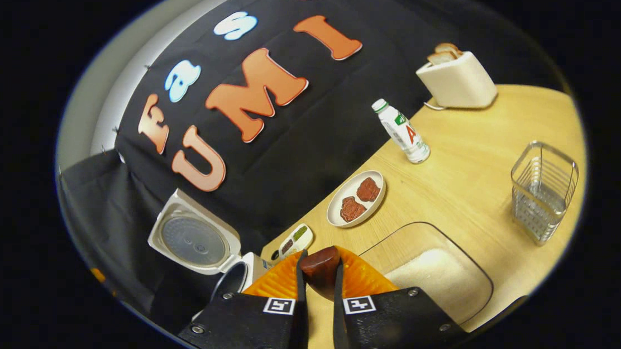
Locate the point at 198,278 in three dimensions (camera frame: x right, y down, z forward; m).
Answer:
(-0.591, 0.618, 0.636)

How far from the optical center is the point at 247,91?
0.615m

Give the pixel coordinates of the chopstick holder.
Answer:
[544, 190]

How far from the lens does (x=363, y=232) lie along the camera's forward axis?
0.376 metres

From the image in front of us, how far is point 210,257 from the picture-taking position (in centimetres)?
43.6

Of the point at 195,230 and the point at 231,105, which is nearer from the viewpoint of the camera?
the point at 195,230

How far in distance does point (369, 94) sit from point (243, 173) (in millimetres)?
664

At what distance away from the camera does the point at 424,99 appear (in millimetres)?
623

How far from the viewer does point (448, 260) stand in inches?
6.62

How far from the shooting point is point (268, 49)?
1.785ft

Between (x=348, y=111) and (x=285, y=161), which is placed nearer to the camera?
(x=348, y=111)

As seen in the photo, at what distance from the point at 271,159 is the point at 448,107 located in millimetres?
709

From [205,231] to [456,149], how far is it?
65.9cm

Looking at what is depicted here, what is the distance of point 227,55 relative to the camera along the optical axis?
538 mm

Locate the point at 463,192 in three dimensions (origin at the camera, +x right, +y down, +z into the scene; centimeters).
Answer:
(26.5, 3.7, 22.4)

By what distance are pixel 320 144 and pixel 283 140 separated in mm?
151

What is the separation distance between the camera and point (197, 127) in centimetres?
66.1

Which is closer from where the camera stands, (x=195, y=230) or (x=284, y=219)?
(x=195, y=230)
